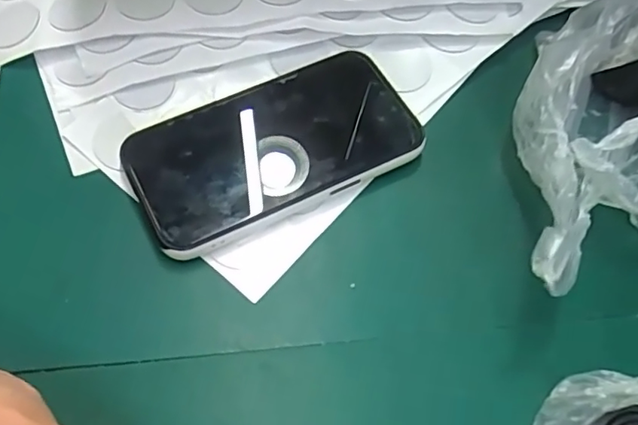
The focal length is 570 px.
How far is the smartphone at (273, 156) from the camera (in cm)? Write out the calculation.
Edges: (141, 206), (397, 92)
True size across the line of sight ≈ 14.6 cm
Size in the image = √((397 − 141)² + (206 − 92)²) = 280 px
Distance = focal length × true size / size in the image = 570 × 14.6 / 280 = 29.7 cm
